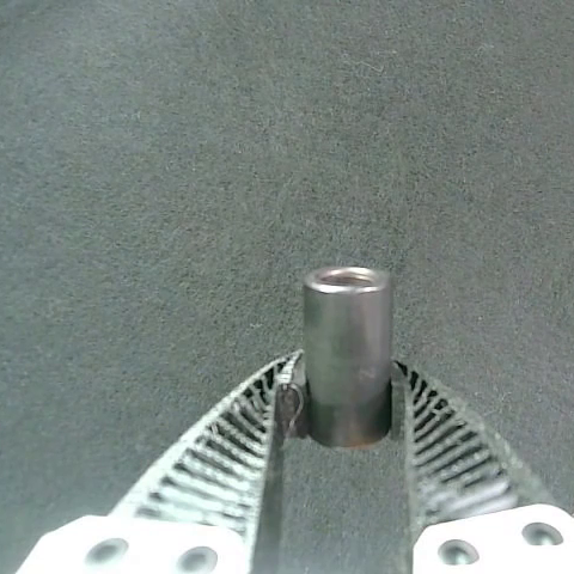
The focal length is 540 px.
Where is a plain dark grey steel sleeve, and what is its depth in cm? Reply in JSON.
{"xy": [347, 329], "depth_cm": 11.5}
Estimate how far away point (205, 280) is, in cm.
19.4
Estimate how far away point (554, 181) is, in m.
0.26
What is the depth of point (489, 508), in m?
0.09
